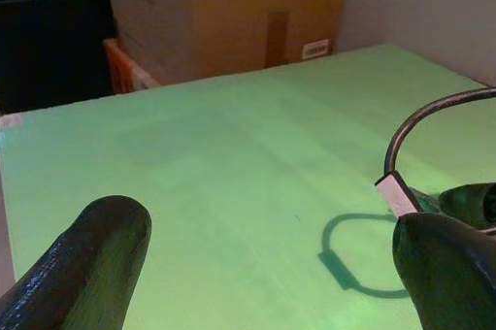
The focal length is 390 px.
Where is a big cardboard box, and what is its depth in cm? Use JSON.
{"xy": [200, 15], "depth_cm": 54.0}
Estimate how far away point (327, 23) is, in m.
0.693
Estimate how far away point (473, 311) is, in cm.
7.0
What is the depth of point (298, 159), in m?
0.374
